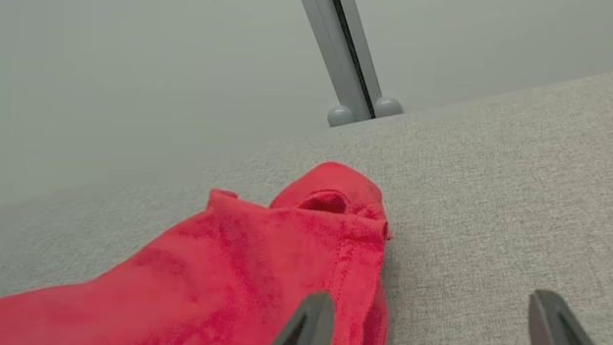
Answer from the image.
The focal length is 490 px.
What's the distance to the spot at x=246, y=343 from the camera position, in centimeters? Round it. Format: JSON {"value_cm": 17}
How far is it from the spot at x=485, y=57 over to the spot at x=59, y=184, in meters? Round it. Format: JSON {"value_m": 0.71}
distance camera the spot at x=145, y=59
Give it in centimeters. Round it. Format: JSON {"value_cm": 75}
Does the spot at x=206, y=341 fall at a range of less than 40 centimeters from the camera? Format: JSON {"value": true}
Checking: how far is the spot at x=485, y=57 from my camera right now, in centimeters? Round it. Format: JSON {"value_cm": 64}
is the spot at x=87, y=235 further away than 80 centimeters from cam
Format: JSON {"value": false}
